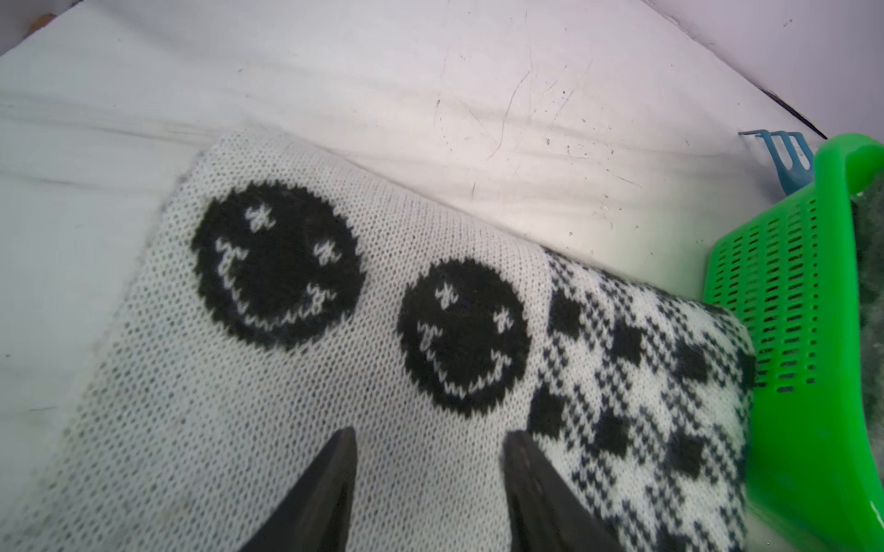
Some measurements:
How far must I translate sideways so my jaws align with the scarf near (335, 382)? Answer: Left 0.040m
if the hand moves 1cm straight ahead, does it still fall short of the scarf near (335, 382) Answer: Yes
